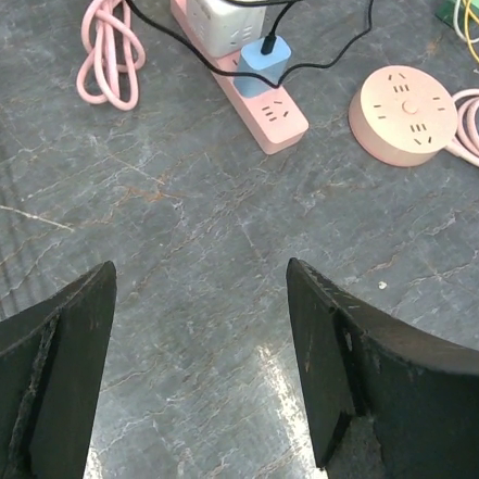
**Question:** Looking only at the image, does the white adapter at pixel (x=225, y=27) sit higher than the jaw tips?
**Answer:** Yes

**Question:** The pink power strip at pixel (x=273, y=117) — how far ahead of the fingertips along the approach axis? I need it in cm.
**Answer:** 24.1 centimetres

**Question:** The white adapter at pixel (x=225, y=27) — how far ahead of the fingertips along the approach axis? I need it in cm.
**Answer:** 28.0 centimetres

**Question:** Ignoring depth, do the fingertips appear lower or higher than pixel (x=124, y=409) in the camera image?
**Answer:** Higher

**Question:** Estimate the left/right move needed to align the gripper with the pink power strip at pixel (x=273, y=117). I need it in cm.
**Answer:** Right 6.4 centimetres

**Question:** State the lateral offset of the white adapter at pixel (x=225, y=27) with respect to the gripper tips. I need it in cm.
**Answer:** Right 1.9 centimetres

